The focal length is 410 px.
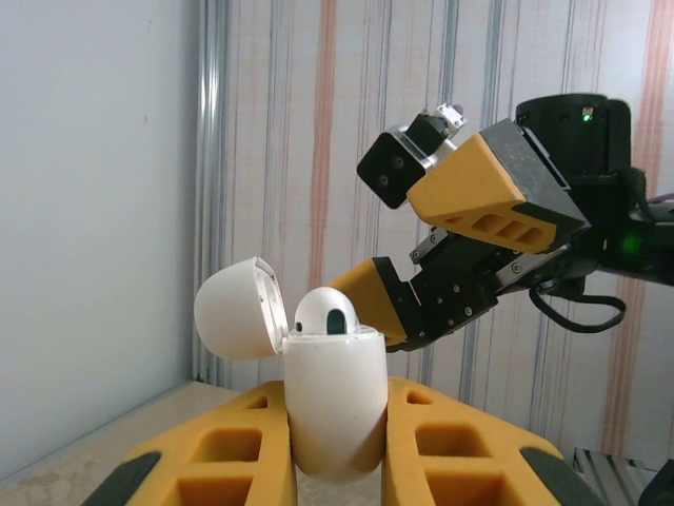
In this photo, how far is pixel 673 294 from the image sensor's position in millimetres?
607

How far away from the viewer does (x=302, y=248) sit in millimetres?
822

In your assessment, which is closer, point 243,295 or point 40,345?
point 243,295

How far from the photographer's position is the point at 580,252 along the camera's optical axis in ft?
0.855

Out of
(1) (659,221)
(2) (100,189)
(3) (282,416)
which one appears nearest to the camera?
(3) (282,416)

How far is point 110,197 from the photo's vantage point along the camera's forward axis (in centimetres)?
72.5

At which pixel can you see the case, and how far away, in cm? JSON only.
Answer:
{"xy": [337, 407], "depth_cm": 7.0}

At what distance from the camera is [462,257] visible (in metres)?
0.241

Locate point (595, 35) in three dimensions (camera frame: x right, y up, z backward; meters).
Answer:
(0.405, 0.331, -0.626)

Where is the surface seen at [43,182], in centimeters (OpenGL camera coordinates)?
(-43.9, 10.2, -61.6)

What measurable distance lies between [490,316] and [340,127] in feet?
1.436

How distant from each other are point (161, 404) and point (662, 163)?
916mm

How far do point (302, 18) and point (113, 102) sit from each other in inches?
15.23

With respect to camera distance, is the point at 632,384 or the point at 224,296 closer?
the point at 224,296

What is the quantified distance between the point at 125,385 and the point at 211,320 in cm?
84.5

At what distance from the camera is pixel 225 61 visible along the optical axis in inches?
33.66

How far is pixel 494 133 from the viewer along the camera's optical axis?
167mm

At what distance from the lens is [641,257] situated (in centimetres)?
26.2
